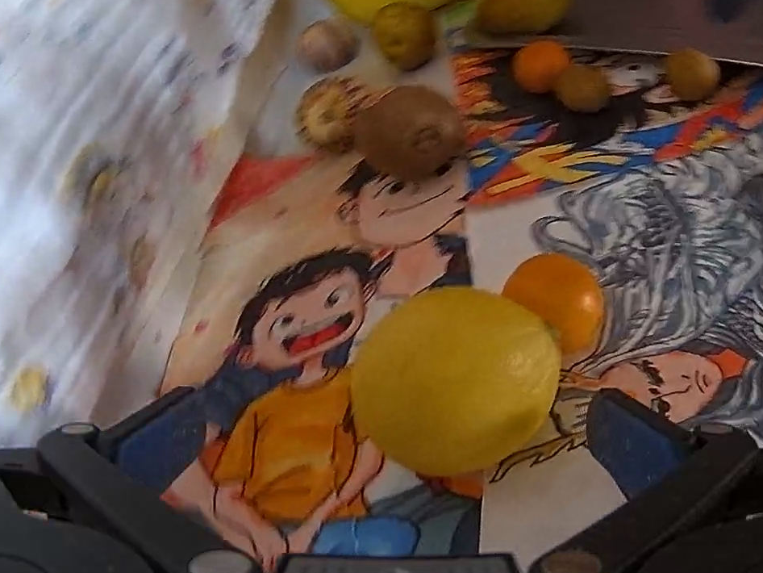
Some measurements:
the brown kiwi at (411,130), width 5.3 cm or so.
which is nearer, the orange at (554,286) or the brown kiwi at (411,130) That would be the orange.
Please work out how wide the lemon at (456,378) is. 5.5 cm
depth from camera for the lemon at (456,378) I'd say 15.6 cm.
